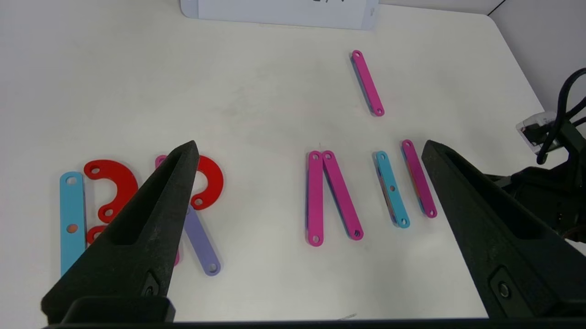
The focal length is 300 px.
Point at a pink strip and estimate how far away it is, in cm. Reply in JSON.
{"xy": [414, 165], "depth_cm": 46.6}
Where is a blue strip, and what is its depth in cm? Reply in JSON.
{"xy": [397, 210], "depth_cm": 42.3}
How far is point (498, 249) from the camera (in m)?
0.079
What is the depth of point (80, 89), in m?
0.352
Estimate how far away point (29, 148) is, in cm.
31.2
